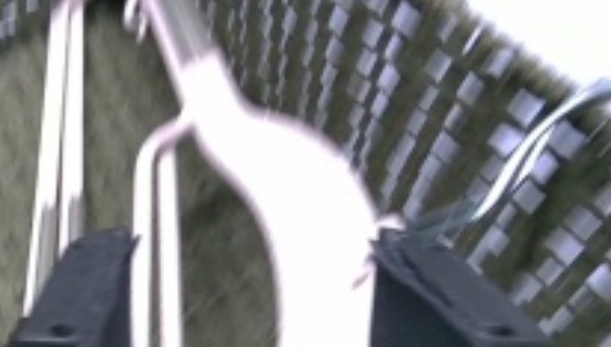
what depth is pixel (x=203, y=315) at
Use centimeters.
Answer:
Pixel (x=203, y=315) sits about 23.5 cm away.
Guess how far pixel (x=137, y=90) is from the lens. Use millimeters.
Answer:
Approximately 300 mm.
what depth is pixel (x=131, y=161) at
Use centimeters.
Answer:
About 27.6 cm from the camera.
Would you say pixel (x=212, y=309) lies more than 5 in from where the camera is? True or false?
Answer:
True
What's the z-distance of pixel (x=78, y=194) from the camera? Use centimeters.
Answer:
I'd say 26.3 cm.
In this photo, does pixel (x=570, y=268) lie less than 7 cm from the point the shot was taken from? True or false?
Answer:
False
